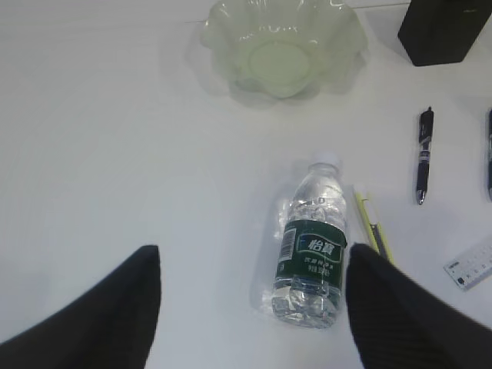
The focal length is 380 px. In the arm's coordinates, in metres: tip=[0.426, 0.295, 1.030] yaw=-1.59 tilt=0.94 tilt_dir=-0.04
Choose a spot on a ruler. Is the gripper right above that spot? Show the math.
Ruler: at (470, 268)
Going straight down, the gripper lands at: (240, 366)
Error right in the picture ≈ 0.233 m
Error up in the picture ≈ 0.091 m
Picture right, in the arm's axes = (cos(yaw), sin(yaw)) = (cos(-1.59), sin(-1.59)) = (-0.019, -1.000)
Picture up, in the arm's axes = (-sin(yaw), cos(yaw)) = (1.000, -0.019)
Move = error right · picture right + error up · picture up = 0.233 · (-0.019, -1.000) + 0.091 · (1.000, -0.019) = (0.087, -0.235) m
Goal = tip + move = (0.426, 0.295) + (0.087, -0.235) = (0.513, 0.060) m
Length of the move = √(0.087² + (-0.235)²) = 0.251 m
Lined up (within 0.02 m)? 0.251 ≥ 0.02, so no
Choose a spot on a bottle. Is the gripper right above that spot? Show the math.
Bottle: at (310, 268)
Going straight down, the gripper lands at: (240, 366)
Error right in the picture ≈ 0.059 m
Error up in the picture ≈ 0.070 m
Picture right, in the arm's axes = (cos(yaw), sin(yaw)) = (cos(-1.59), sin(-1.59)) = (-0.019, -1.000)
Picture up, in the arm's axes = (-sin(yaw), cos(yaw)) = (1.000, -0.019)
Move = error right · picture right + error up · picture up = 0.059 · (-0.019, -1.000) + 0.070 · (1.000, -0.019) = (0.069, -0.060) m
Goal = tip + move = (0.426, 0.295) + (0.069, -0.060) = (0.495, 0.235) m
Length of the move = √(0.069² + (-0.060)²) = 0.091 m
Lined up (within 0.02 m)? 0.091 ≥ 0.02, so no
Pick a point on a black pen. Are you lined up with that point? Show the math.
Black pen: at (426, 124)
Going straight down, the gripper lands at: (240, 366)
Error right in the picture ≈ 0.229 m
Error up in the picture ≈ 0.272 m
Picture right, in the arm's axes = (cos(yaw), sin(yaw)) = (cos(-1.59), sin(-1.59)) = (-0.019, -1.000)
Picture up, in the arm's axes = (-sin(yaw), cos(yaw)) = (1.000, -0.019)
Move = error right · picture right + error up · picture up = 0.229 · (-0.019, -1.000) + 0.272 · (1.000, -0.019) = (0.268, -0.234) m
Goal = tip + move = (0.426, 0.295) + (0.268, -0.234) = (0.694, 0.061) m
Length of the move = √(0.268² + (-0.234)²) = 0.356 m
Lined up (within 0.02 m)? 0.356 ≥ 0.02, so no
